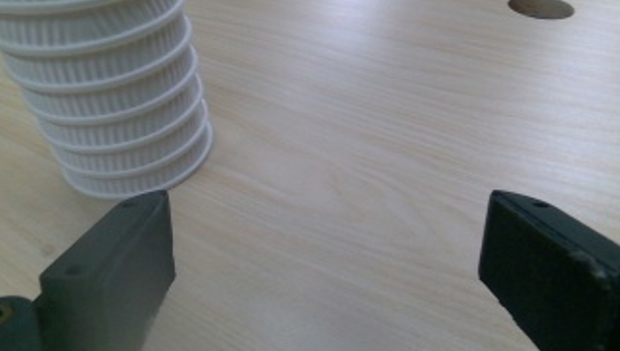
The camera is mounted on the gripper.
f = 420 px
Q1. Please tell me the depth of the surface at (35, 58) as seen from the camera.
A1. About 5.7 in.

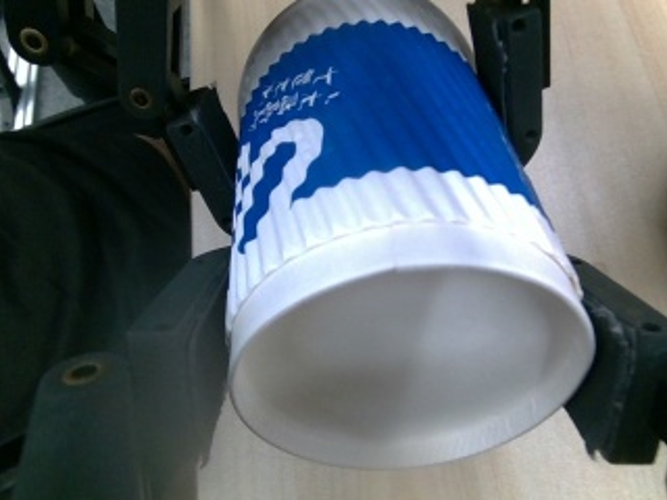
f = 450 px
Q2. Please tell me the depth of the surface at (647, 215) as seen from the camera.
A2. About 6.2 in.

